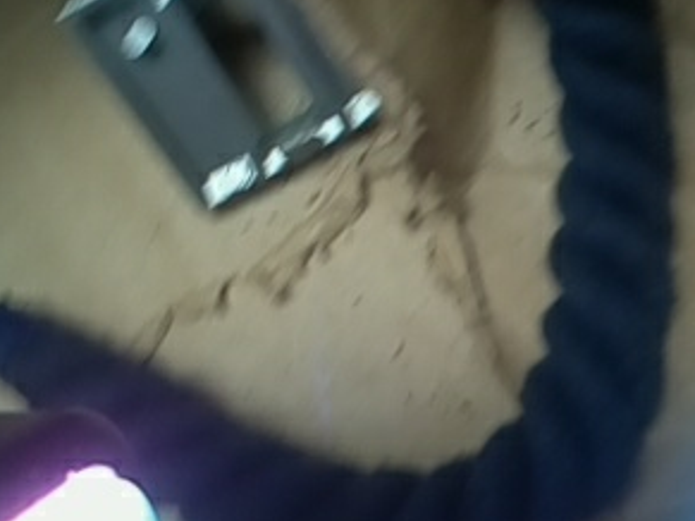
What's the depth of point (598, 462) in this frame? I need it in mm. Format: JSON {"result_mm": 113}
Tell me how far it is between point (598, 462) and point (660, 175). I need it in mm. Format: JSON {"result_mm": 43}
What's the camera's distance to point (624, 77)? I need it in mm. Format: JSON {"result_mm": 112}
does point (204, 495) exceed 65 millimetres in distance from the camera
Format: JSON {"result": true}
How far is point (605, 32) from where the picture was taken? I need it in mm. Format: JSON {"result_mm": 109}
